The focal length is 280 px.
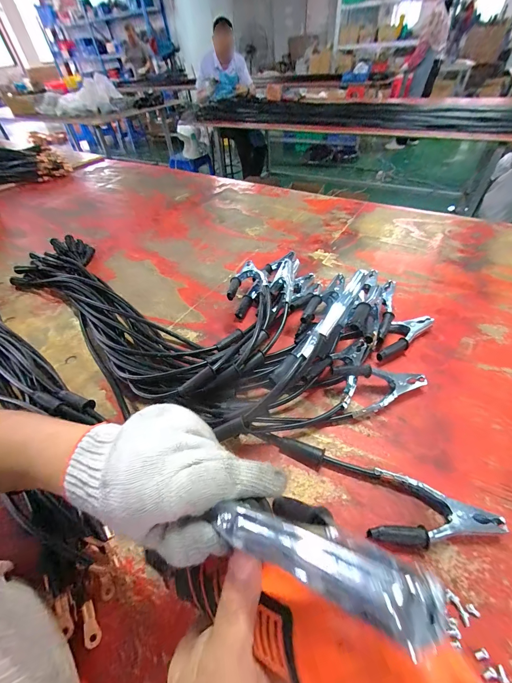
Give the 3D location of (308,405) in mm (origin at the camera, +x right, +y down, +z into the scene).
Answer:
(83, 102, 446)

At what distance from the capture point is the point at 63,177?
4.699ft

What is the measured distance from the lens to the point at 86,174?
143.5 centimetres

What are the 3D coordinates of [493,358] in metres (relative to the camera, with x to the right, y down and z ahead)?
(0.418, 0.030, 0.490)

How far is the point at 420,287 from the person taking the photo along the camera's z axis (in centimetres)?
63.8

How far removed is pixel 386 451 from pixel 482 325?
13.94 inches

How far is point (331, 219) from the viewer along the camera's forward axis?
0.911 m

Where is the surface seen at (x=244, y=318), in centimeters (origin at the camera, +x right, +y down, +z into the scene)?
(-2.5, -4.9, 59.5)

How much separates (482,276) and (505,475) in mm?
498

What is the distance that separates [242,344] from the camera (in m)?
0.479

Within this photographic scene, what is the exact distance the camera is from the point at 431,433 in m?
0.406

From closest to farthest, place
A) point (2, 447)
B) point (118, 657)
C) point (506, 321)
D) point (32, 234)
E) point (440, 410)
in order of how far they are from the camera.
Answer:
point (2, 447) < point (118, 657) < point (440, 410) < point (506, 321) < point (32, 234)

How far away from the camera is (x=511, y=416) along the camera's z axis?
0.420m

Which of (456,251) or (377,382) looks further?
(456,251)

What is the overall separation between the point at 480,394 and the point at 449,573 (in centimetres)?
27.1

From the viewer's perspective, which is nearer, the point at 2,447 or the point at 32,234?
the point at 2,447

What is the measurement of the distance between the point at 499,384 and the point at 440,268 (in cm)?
35.5

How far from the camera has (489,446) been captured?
389 millimetres

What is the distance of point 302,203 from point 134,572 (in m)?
1.075

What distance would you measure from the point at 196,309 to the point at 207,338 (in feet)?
0.341

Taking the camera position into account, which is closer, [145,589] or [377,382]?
[145,589]

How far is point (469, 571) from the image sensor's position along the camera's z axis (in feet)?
0.973

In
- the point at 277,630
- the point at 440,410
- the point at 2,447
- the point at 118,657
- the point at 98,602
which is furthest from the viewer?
the point at 440,410
